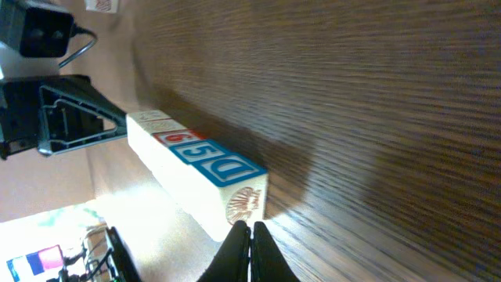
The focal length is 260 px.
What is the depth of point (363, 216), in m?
0.092
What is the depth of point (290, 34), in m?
0.105
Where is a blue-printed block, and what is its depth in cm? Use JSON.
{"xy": [197, 151], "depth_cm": 14.9}
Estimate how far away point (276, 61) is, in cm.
11.3
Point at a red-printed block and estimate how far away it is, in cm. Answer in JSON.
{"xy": [171, 138], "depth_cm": 16.9}
